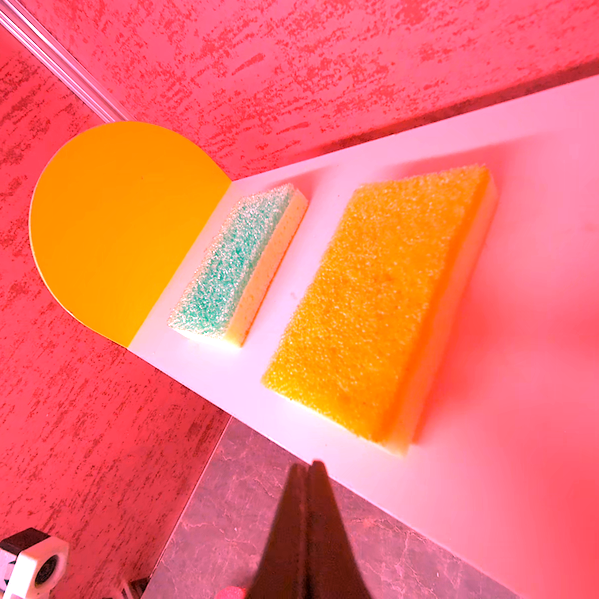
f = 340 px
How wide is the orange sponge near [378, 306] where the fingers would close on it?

7.0 centimetres wide.

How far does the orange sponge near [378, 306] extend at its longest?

Estimated 11.7 centimetres.

